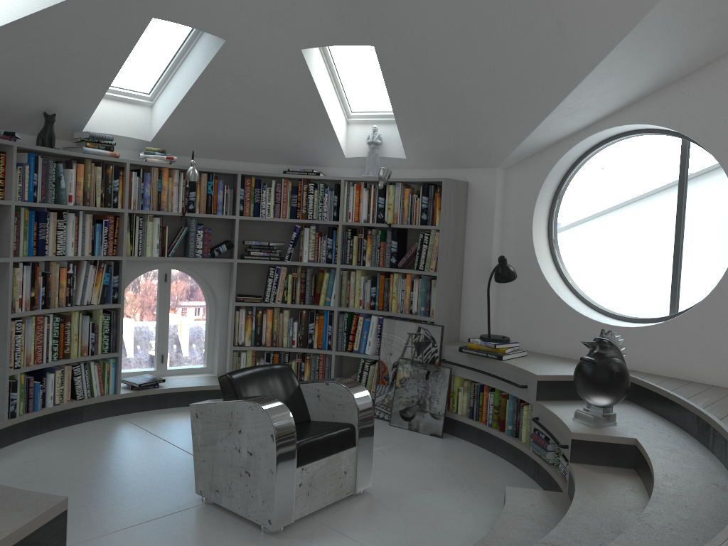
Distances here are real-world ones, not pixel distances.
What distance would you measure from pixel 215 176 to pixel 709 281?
38.3 metres

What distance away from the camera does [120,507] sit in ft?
11.3

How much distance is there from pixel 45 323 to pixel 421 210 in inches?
118

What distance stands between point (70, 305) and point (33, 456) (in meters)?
1.12

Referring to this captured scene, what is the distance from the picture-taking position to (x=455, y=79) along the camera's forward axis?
14.7 feet

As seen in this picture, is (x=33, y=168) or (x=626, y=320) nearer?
(x=33, y=168)

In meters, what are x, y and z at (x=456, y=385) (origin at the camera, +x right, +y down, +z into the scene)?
(0.74, 1.06, 5.05)

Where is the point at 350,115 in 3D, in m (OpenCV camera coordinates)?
(-0.12, -1.25, 5.67)

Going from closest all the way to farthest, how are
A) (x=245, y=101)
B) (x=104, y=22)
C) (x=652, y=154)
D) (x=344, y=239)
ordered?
(x=104, y=22)
(x=245, y=101)
(x=344, y=239)
(x=652, y=154)

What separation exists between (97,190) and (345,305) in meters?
2.26

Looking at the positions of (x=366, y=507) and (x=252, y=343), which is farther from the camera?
(x=252, y=343)

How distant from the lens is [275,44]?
467 centimetres

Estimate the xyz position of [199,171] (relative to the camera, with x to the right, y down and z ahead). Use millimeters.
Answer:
(-1430, -716, 5474)

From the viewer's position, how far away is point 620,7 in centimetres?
341

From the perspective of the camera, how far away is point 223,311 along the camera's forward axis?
5.84 metres

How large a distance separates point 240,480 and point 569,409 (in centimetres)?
208

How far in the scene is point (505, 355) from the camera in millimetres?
4635

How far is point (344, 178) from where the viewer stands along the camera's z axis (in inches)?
217

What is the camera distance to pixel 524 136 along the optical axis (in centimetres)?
469

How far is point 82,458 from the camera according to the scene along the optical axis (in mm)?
4124

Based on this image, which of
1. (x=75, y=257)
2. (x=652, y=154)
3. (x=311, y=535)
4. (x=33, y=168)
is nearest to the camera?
(x=311, y=535)

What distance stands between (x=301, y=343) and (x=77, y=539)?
278cm

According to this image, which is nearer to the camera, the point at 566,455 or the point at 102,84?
the point at 566,455
